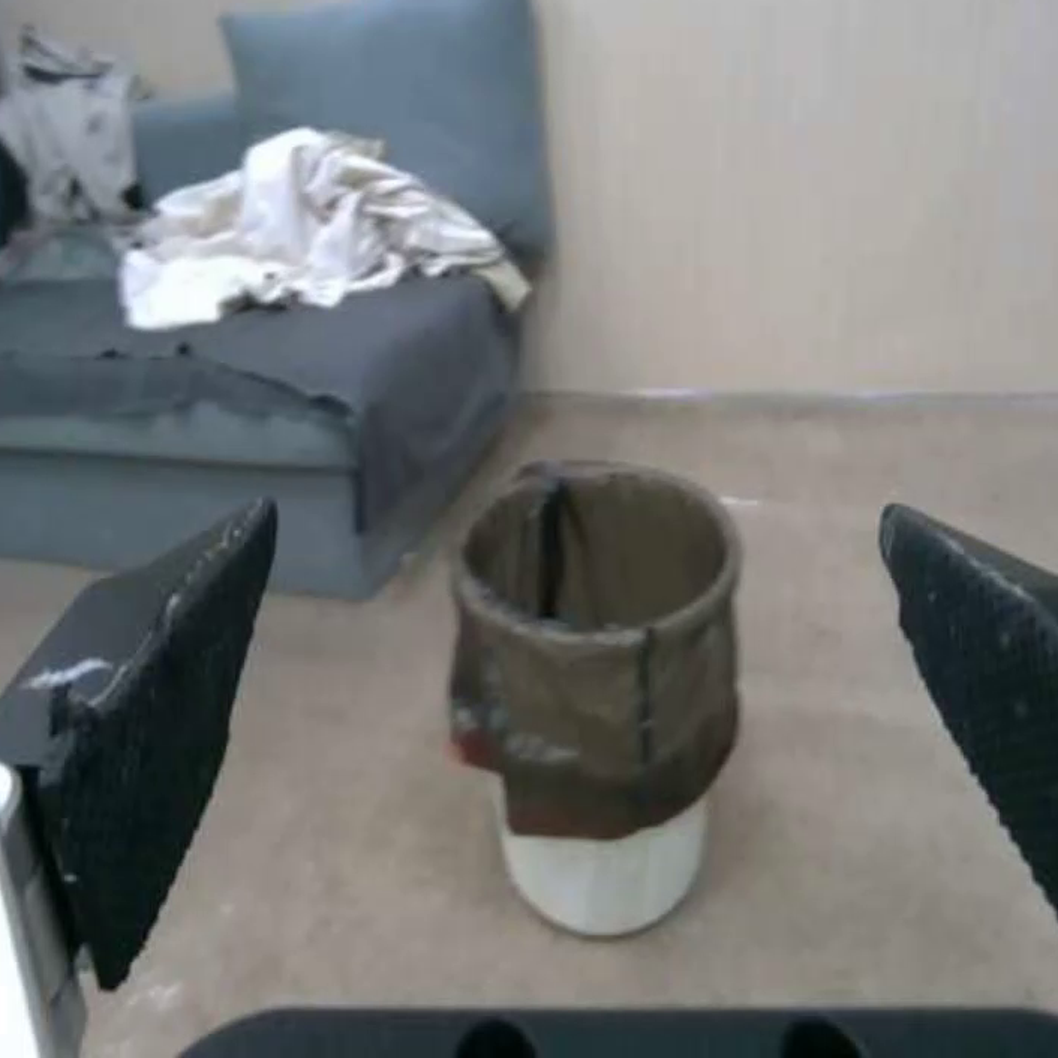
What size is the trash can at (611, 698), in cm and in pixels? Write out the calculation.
True size ≈ 24.1 cm
Opposite edges: (450, 697), (737, 700)
Size in the image = sqrt((737 - 450)^2 + (700 - 697)^2) = 287 px
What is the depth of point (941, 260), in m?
1.413
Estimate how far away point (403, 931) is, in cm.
66.2
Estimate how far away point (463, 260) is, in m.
1.369
